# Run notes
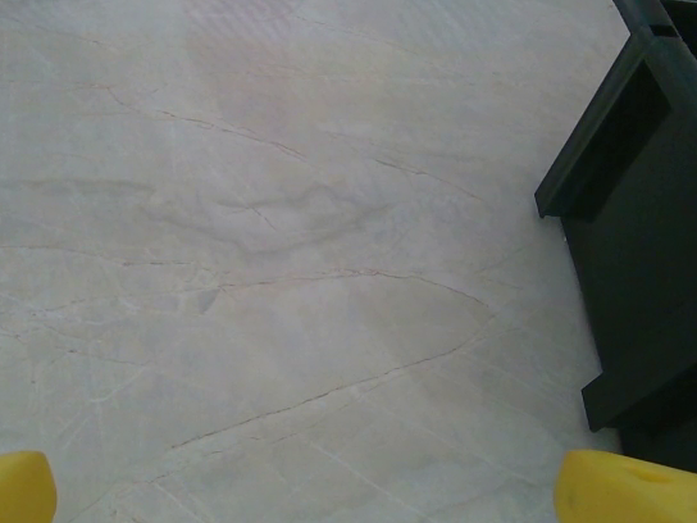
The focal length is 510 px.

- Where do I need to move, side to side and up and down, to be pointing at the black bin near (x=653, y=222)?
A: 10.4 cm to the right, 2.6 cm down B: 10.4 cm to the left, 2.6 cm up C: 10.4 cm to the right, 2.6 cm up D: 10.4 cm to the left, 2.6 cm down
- C
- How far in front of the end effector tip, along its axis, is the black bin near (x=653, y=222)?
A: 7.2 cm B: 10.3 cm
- A
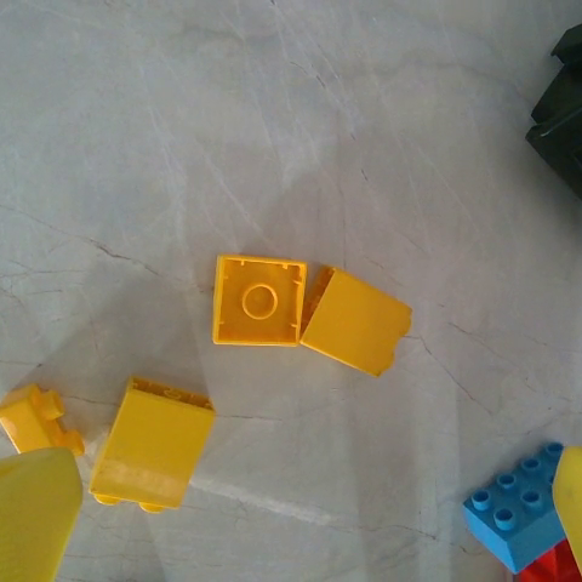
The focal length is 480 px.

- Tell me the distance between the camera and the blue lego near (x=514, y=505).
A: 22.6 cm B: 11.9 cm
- A
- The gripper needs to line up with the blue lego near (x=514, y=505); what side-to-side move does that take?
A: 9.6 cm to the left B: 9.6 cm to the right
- B
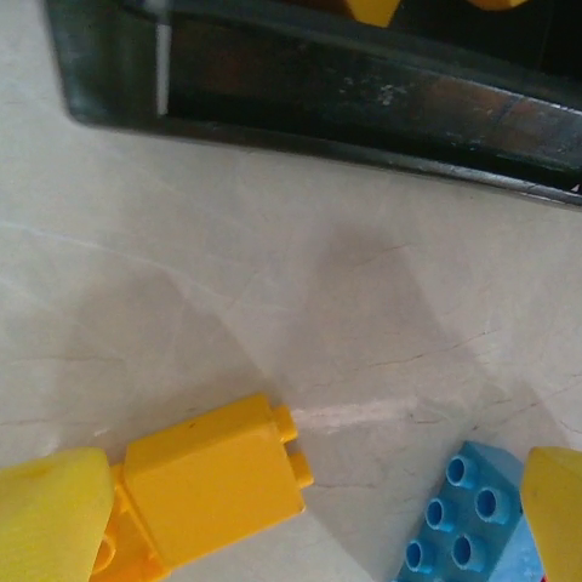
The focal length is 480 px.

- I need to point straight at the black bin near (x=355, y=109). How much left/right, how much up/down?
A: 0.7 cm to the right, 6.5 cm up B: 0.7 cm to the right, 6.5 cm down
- A
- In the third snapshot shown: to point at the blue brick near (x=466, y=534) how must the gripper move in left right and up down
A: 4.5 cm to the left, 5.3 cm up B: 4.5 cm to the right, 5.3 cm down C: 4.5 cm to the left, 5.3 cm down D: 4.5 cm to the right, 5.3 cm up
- B
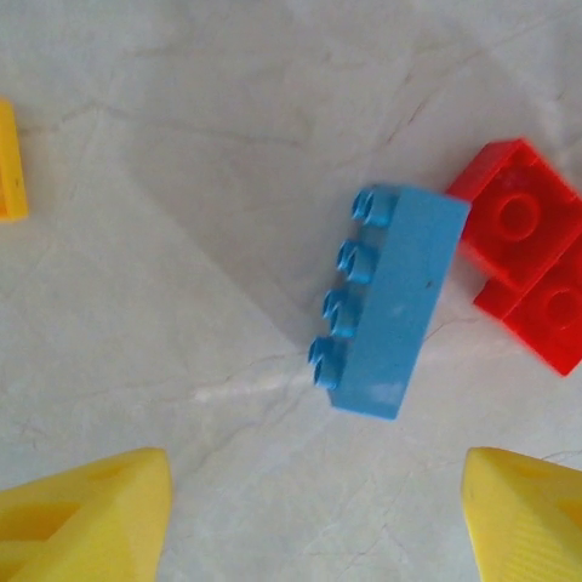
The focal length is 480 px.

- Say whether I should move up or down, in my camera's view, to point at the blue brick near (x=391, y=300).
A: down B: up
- B
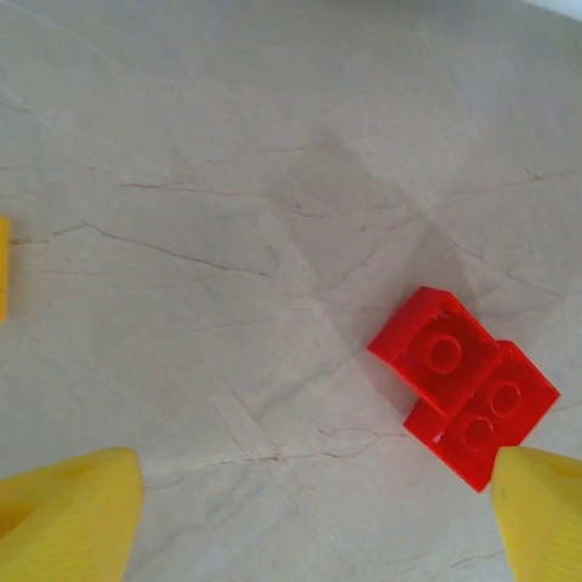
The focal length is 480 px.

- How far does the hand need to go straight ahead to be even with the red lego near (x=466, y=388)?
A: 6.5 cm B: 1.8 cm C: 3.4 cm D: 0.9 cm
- A
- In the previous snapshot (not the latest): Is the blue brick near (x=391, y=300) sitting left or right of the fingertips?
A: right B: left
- A
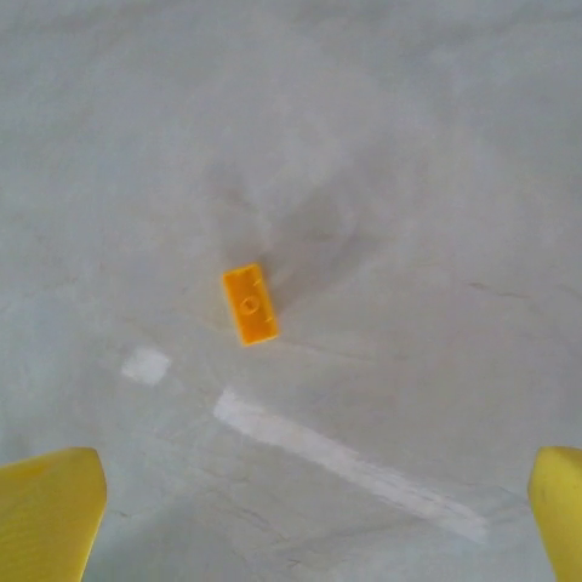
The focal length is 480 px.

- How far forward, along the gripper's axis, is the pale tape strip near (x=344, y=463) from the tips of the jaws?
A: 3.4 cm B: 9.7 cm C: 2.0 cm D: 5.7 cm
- B
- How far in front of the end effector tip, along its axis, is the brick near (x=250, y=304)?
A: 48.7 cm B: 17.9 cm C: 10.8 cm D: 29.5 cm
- C
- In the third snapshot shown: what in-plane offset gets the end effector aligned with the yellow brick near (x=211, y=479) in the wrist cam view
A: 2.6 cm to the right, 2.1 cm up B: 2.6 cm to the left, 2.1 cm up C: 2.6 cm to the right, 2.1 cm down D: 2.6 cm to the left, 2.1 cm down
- D
